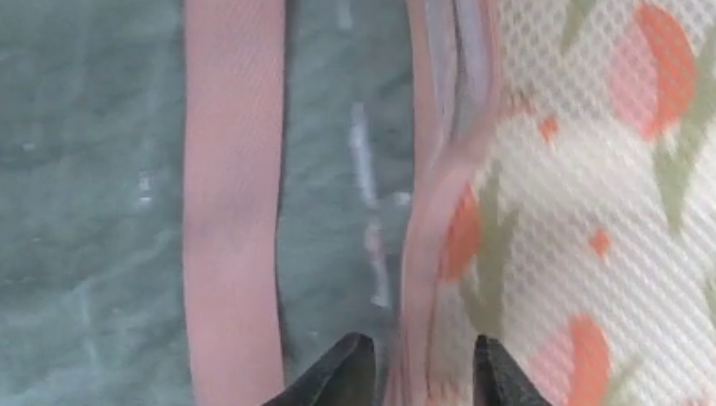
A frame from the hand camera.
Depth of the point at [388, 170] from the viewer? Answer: 18.4 cm
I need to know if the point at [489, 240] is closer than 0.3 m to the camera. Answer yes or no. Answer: Yes
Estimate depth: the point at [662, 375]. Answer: 18.0 cm
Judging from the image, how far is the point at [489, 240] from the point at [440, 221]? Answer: 1.2 cm
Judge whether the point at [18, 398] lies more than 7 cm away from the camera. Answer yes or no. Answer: Yes
